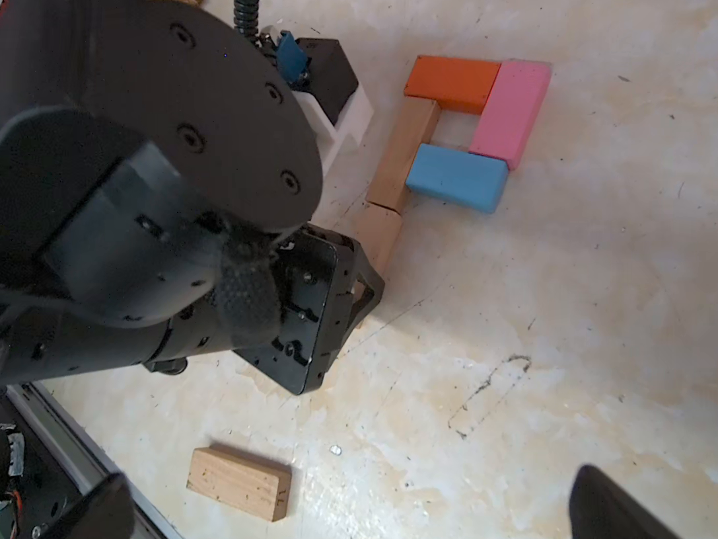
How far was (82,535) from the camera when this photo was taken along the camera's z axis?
83 millimetres

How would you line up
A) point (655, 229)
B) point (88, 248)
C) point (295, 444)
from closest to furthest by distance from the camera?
point (88, 248) → point (655, 229) → point (295, 444)

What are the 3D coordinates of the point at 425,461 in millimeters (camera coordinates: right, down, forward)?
(37, 101, 261)

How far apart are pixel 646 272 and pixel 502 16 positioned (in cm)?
18.5

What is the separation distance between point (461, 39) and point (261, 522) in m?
0.34

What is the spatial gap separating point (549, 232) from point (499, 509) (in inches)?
5.61

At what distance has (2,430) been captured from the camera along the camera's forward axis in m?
0.40

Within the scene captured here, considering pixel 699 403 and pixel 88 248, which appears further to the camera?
pixel 699 403

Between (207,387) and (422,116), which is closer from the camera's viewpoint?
(422,116)

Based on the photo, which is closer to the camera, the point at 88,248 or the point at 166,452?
the point at 88,248

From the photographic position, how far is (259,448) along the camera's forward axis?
12.13 inches

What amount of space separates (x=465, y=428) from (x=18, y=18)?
250 mm

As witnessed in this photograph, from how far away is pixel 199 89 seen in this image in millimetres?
95

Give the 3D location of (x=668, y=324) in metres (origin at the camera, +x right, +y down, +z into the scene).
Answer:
(0.152, 0.025, 0.227)

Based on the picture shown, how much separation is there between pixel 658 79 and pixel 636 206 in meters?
0.07

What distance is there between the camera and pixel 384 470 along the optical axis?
0.883 ft

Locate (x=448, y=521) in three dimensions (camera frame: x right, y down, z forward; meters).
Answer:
(0.048, 0.127, 0.249)

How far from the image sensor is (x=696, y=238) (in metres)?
0.23

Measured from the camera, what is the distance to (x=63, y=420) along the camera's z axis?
404 millimetres

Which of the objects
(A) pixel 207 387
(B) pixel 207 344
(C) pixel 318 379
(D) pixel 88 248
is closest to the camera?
(D) pixel 88 248

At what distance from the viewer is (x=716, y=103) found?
23.9 centimetres

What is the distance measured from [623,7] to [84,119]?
0.31 m

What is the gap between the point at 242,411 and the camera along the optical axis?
12.64 inches
